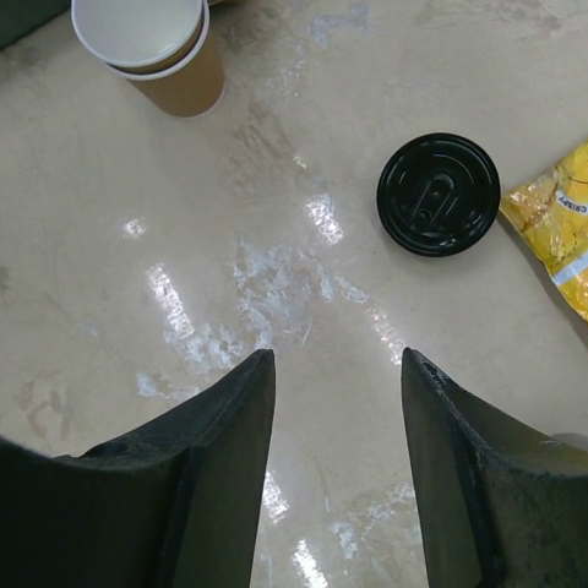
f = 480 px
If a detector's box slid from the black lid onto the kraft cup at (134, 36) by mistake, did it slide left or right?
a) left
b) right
a

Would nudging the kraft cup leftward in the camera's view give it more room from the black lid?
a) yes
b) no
a

